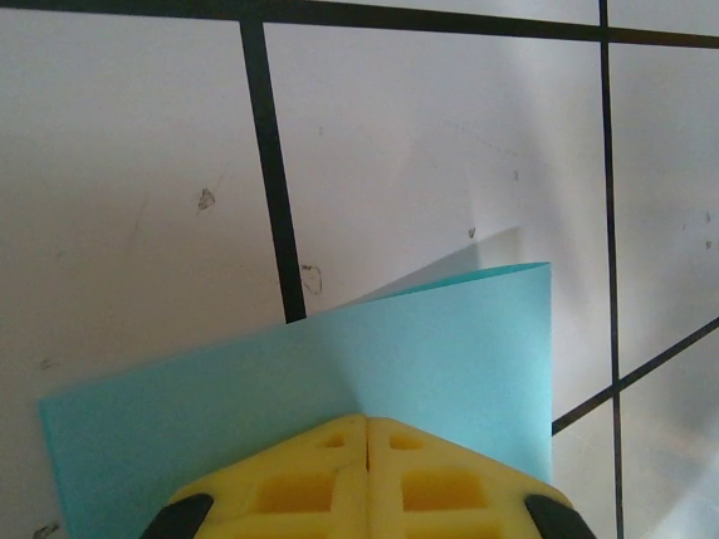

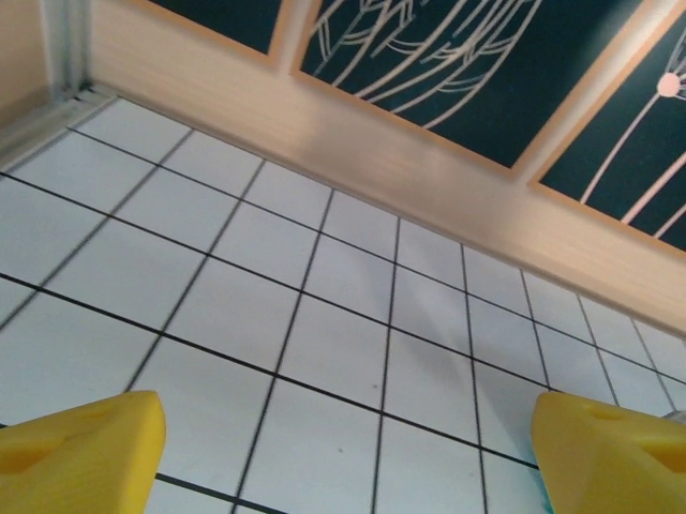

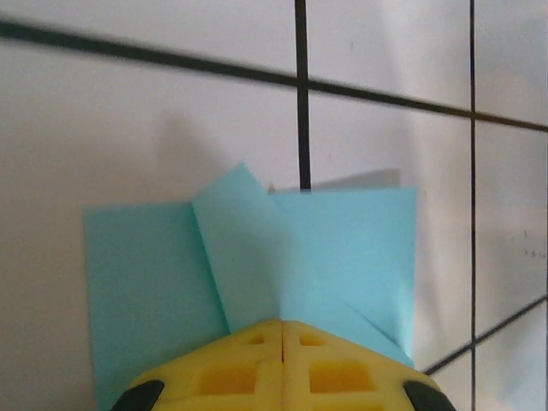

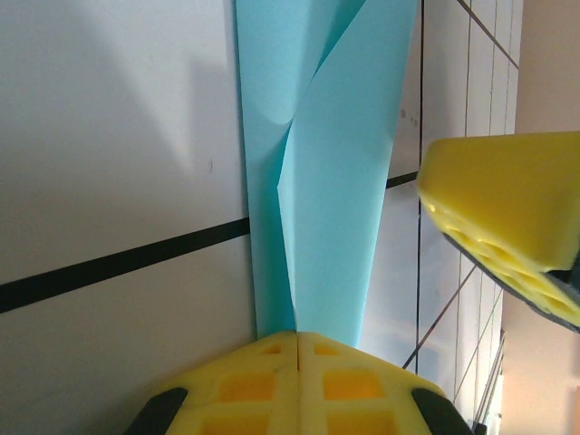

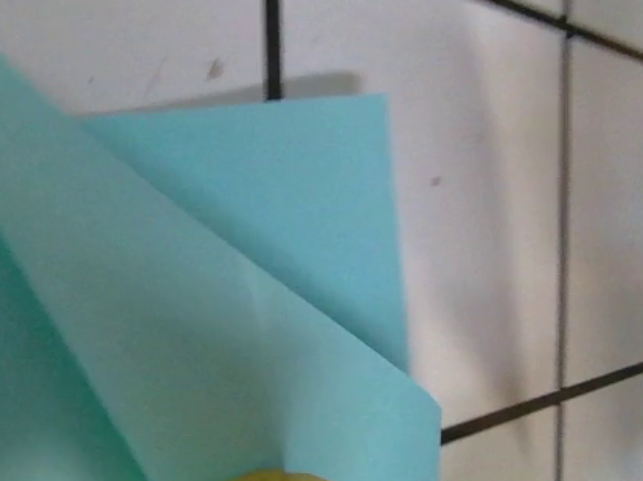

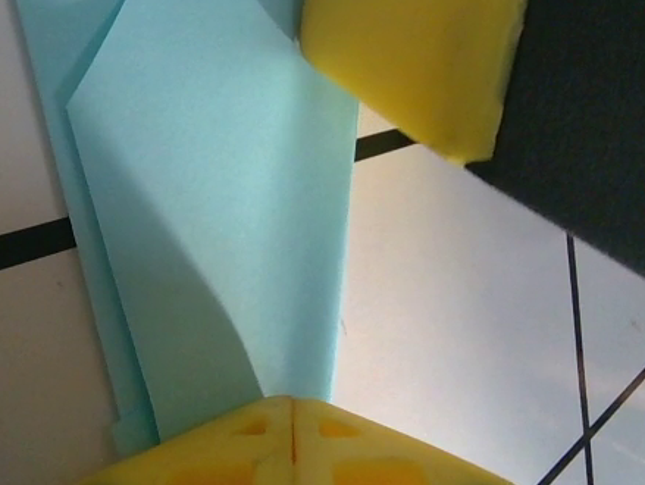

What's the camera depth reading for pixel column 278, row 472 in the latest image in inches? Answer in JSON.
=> {"estimate_in": 2.7}
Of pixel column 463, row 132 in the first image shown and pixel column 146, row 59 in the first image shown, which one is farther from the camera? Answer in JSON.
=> {"estimate": "pixel column 463, row 132 in the first image shown"}
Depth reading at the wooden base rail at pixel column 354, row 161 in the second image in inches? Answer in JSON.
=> {"estimate_in": 23.1}
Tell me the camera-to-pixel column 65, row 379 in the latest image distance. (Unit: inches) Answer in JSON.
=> {"estimate_in": 2.9}
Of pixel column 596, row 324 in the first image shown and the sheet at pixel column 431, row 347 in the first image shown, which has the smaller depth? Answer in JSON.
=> {"estimate": "sheet at pixel column 431, row 347 in the first image shown"}
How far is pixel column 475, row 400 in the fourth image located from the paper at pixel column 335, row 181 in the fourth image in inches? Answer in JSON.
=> {"estimate_in": 16.4}
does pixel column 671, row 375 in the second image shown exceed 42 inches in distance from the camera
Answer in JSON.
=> {"estimate": false}
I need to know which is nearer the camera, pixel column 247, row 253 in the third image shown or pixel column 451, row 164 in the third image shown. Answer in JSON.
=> {"estimate": "pixel column 247, row 253 in the third image shown"}
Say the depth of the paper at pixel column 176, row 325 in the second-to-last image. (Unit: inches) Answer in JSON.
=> {"estimate_in": 3.5}
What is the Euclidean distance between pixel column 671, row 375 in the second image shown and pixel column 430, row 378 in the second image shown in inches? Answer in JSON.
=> {"estimate_in": 16.0}
